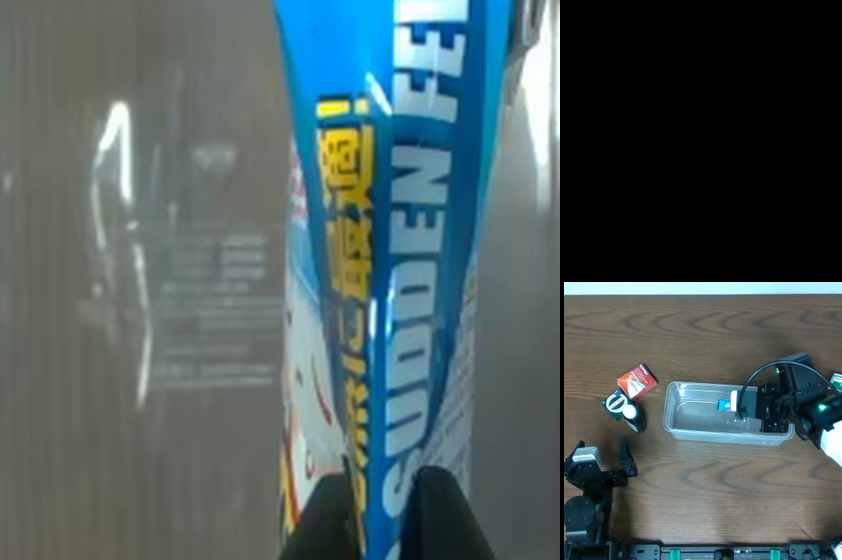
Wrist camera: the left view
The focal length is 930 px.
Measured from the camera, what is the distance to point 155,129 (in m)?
0.238

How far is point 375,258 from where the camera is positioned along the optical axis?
7.7cm

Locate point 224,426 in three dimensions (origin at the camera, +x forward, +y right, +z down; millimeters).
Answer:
(247, -13, 38)

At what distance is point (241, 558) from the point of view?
9.85 inches

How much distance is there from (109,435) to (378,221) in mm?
175

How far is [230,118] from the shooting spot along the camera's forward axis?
0.796 feet

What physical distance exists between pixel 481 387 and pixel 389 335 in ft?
0.644

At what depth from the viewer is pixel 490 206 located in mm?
264

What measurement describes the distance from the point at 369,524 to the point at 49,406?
17.0 centimetres

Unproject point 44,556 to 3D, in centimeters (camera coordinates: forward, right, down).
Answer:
(23.7, -5.6, 6.6)

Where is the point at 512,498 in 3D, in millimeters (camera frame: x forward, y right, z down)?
(272, 69, 64)

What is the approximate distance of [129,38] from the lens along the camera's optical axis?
9.23 inches

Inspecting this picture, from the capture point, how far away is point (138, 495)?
242mm

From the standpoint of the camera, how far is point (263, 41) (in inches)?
9.58

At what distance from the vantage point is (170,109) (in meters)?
0.238
